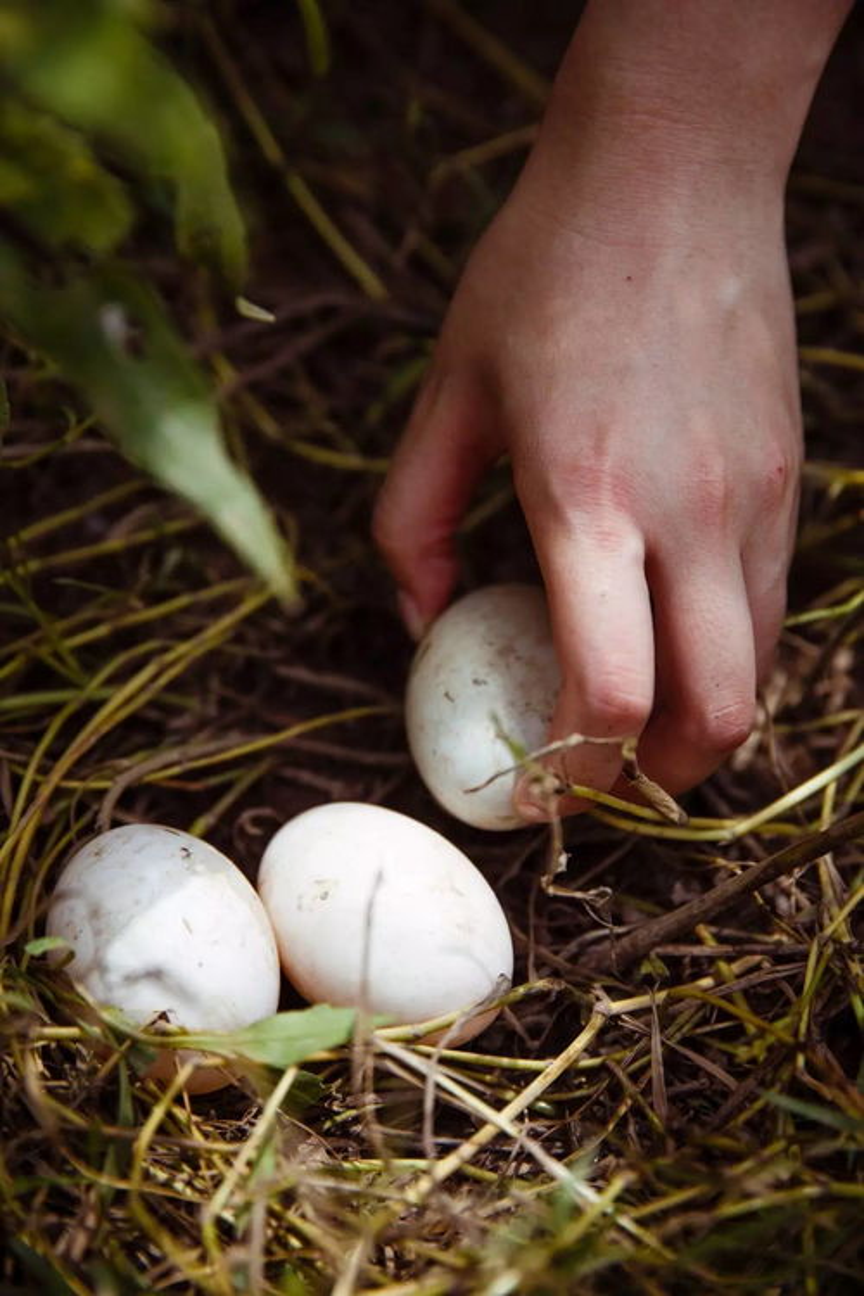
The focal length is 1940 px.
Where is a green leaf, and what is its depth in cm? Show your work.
Location: (280, 1035)
Edge pixels: (171, 1042), (353, 1025)
Span in the image = √((353 - 171)² + (1042 - 1025)²) = 183 px
Actual span ≈ 3.7 cm
Distance from the camera = focal length · actual span / span in the image = 1940 · 3.7 / 183 = 39.2 cm
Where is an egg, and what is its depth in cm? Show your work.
Location: (168, 935)
Edge pixels: (82, 849), (251, 1022)
Span in the image = √((251 - 82)² + (1022 - 849)²) = 242 px
Actual span ≈ 5.1 cm
Distance from the camera = focal length · actual span / span in the image = 1940 · 5.1 / 242 = 40.9 cm
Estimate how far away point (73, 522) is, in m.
0.519
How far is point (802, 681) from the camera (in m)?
0.508
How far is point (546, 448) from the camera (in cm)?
43.3
